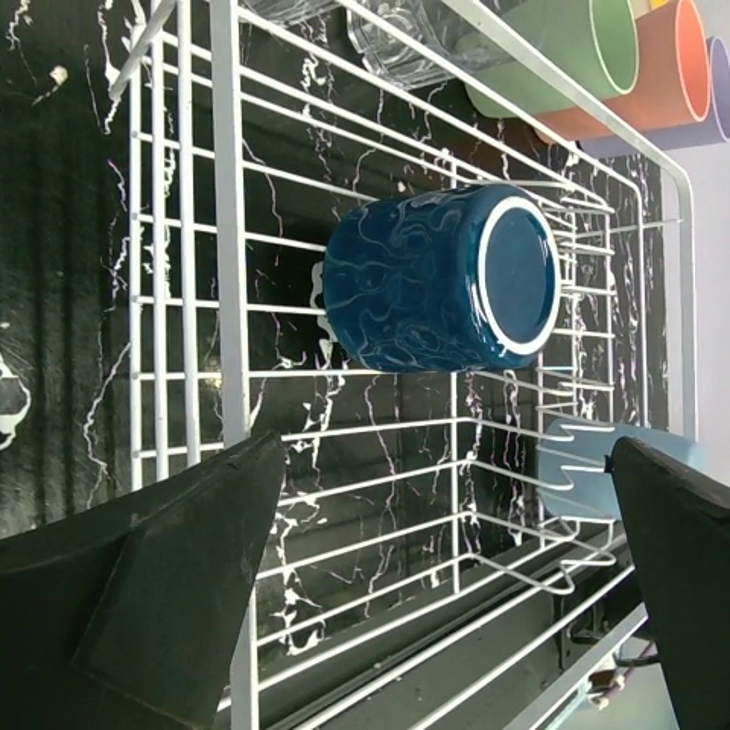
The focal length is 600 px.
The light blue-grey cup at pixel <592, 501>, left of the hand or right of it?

right

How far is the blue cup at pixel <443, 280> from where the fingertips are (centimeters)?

11.3 centimeters

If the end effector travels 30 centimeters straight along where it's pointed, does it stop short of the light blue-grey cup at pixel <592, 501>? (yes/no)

no

